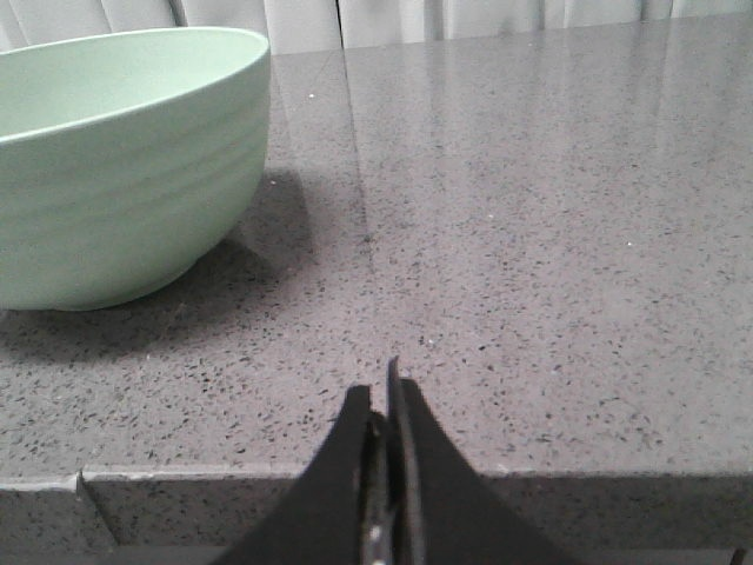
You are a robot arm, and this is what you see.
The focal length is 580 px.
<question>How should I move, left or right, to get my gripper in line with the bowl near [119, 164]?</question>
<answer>left</answer>
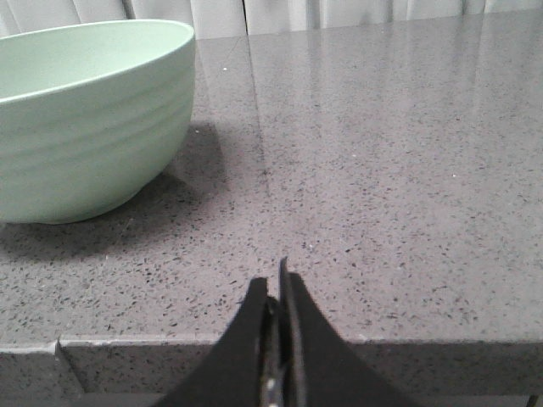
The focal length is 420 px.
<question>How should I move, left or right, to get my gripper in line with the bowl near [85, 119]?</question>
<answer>left</answer>
